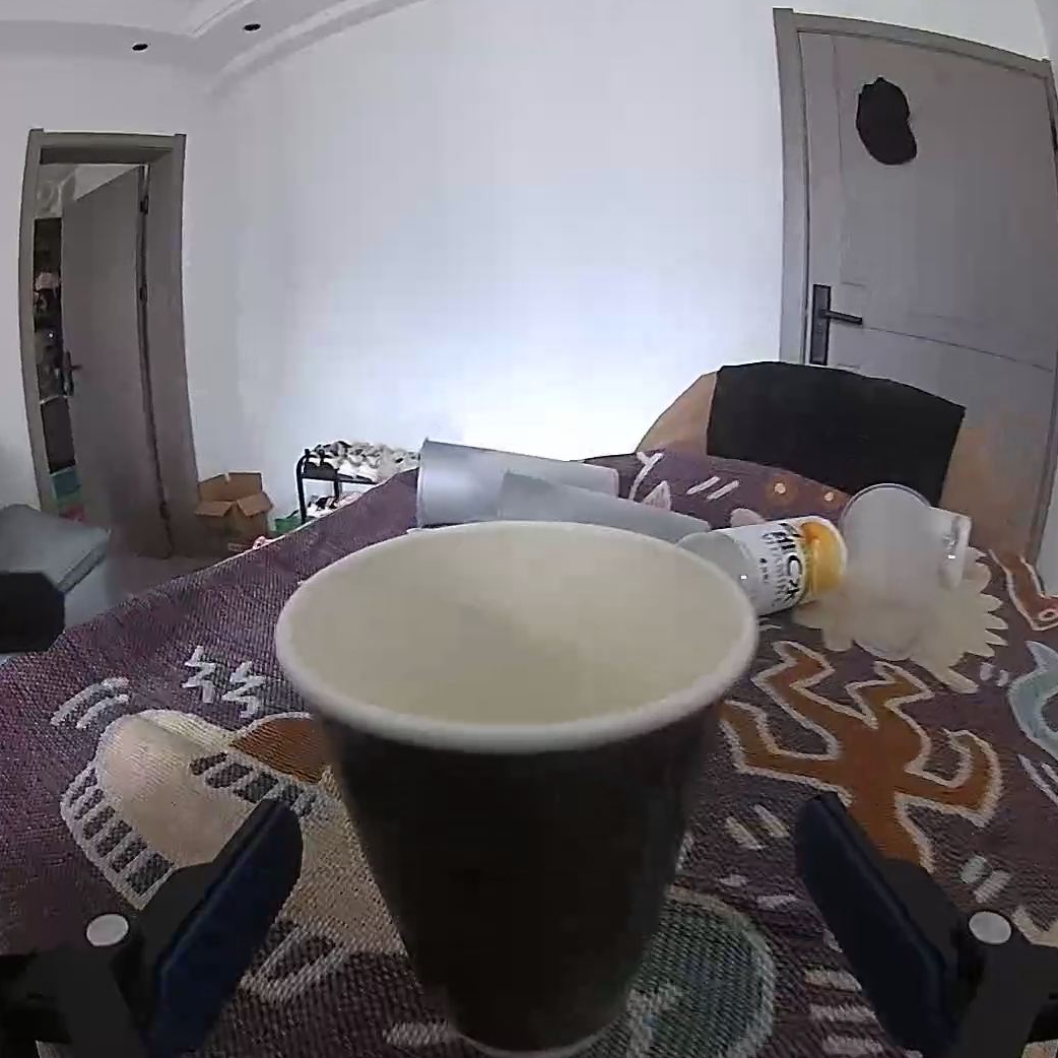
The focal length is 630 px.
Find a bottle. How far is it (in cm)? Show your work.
Position in the image: (785, 564)
Endpoints: (758, 523), (773, 612)
Apparent size = √((773 − 758)² + (612 − 523)²) = 90 px
Actual size ≈ 5.9 cm
Distance = focal length × actual size / apparent size = 630 × 5.9 / 90 = 41.3 cm
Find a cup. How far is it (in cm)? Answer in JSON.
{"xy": [514, 692], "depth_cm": 14.6}
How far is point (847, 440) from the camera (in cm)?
65.0
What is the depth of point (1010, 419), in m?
1.349
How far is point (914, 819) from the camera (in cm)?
23.0
